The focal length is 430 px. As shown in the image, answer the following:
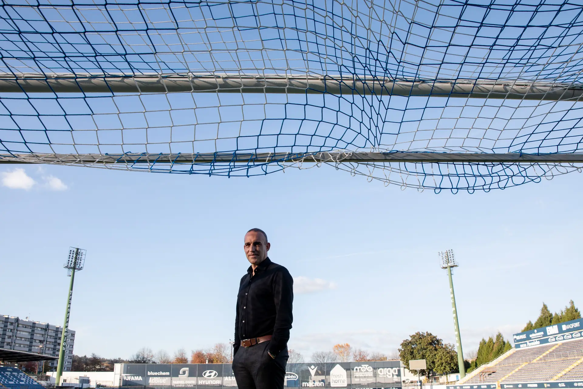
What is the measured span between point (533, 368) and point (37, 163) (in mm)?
26456

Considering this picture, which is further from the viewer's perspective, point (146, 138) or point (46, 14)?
point (146, 138)

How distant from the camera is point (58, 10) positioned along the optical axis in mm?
2588

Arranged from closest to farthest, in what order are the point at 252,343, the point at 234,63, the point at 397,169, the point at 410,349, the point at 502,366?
the point at 252,343, the point at 234,63, the point at 397,169, the point at 502,366, the point at 410,349

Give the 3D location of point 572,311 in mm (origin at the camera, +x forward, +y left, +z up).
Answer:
(31047, -20440, -8483)

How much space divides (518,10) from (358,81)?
1099 millimetres

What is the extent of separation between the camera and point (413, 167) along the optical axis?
3.77 meters

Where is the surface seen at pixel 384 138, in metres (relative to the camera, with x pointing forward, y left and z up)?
(3.65, -0.79, 0.48)

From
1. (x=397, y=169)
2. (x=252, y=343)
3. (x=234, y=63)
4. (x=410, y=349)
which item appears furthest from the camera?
(x=410, y=349)

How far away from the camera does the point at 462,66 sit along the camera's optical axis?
125 inches

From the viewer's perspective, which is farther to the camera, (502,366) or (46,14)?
(502,366)

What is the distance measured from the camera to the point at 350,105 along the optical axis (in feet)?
10.8

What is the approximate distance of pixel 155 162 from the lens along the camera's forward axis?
324 centimetres

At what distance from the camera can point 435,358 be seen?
1275 inches

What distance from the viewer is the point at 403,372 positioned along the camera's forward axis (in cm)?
4338

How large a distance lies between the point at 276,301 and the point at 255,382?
426 mm

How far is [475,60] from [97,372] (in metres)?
48.8

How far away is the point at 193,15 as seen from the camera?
2.75 metres

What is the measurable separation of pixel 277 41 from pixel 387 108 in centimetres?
103

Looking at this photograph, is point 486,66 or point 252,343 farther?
point 486,66

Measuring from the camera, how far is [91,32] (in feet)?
8.89

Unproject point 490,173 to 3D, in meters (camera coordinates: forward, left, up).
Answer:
(3.95, -1.84, 0.20)

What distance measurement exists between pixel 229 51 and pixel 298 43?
507mm
